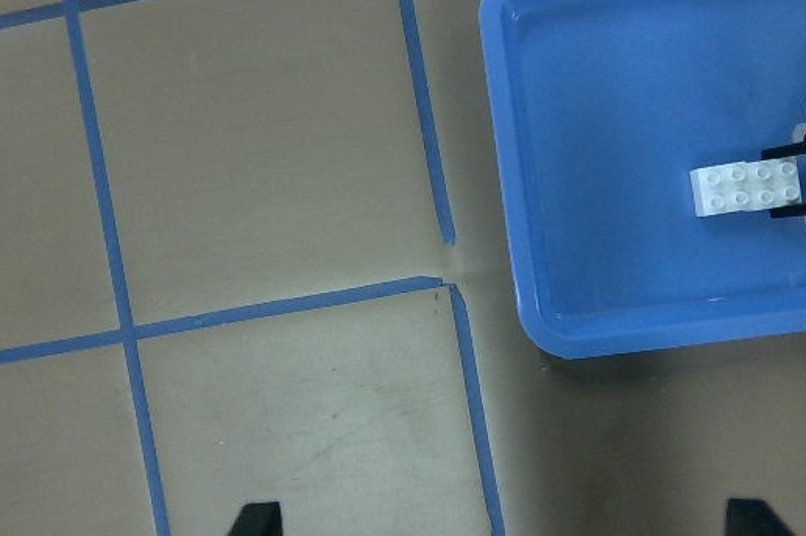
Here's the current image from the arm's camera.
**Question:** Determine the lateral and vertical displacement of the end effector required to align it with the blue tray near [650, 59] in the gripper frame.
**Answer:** 0.126 m right and 0.152 m up should do it.

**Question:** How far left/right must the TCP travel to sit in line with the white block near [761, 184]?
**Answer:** 0.193 m right.

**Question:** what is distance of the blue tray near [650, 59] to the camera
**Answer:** That's 0.501 m.

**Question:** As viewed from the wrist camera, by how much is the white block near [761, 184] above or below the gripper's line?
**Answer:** Go 0.066 m up.

